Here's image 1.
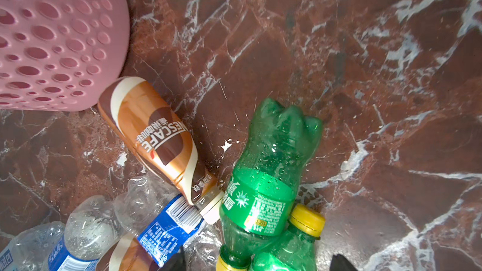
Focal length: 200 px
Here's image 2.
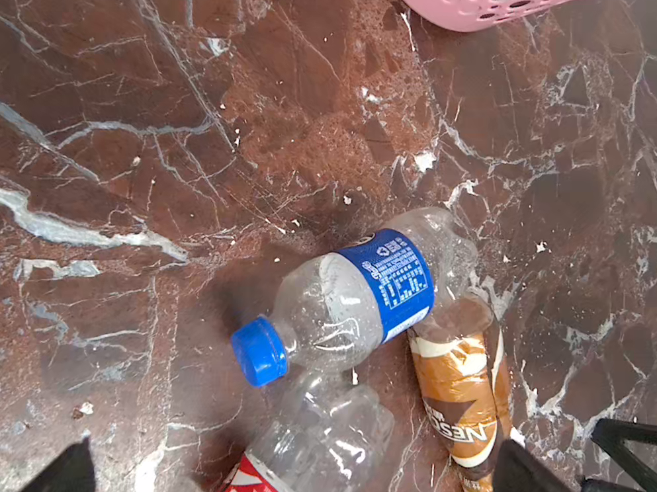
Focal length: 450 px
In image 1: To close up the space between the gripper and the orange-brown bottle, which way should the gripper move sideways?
left
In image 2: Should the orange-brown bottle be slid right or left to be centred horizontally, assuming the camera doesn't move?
left
